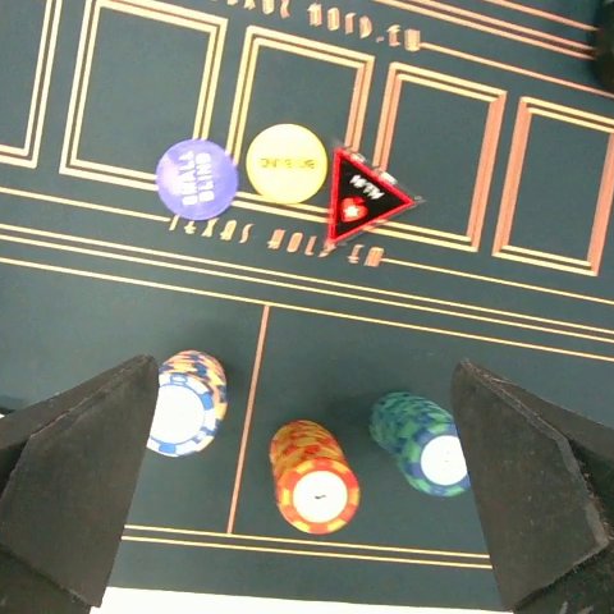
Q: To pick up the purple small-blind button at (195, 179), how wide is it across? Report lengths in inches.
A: I'd estimate 1.9 in.
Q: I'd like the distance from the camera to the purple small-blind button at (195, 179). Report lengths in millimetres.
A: 301 mm from the camera.
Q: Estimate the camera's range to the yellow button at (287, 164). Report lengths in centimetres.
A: The depth is 30.8 cm.
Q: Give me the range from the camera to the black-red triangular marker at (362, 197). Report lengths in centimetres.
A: The black-red triangular marker at (362, 197) sits about 31.3 cm away.
